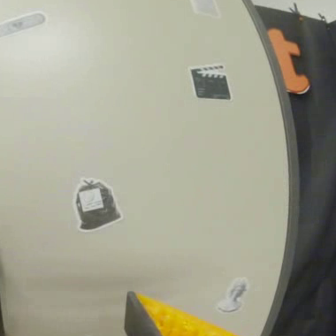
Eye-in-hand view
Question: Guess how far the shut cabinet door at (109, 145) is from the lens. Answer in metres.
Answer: 0.245

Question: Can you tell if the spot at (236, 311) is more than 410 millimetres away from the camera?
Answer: nope

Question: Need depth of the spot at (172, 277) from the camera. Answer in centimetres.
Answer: 25.4

